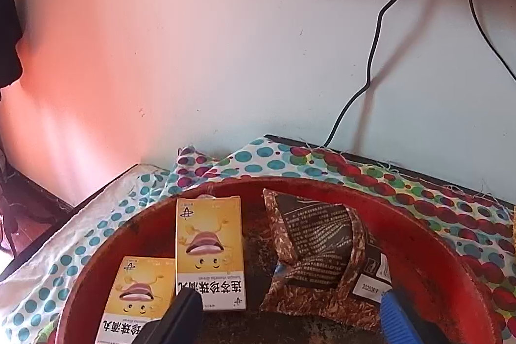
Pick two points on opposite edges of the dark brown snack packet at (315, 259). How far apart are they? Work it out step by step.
Real size: about 8.4 cm
Edge pixels: (276, 252), (388, 272)
Size in the image = sqrt((388 - 276)^2 + (272 - 252)^2) = 114 px
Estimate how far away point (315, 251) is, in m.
0.223
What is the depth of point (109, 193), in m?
0.583
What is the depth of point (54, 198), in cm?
115.2
